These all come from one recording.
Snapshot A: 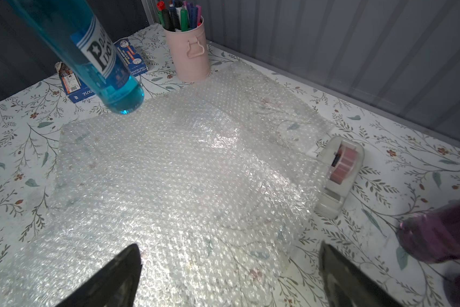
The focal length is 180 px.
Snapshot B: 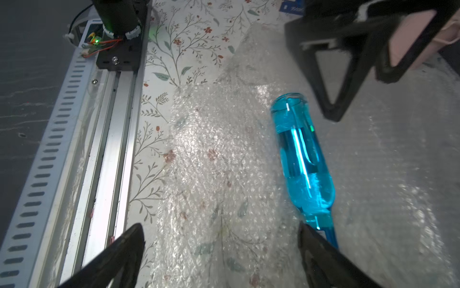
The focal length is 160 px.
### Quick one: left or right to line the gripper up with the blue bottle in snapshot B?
right

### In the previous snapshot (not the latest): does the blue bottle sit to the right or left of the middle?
left

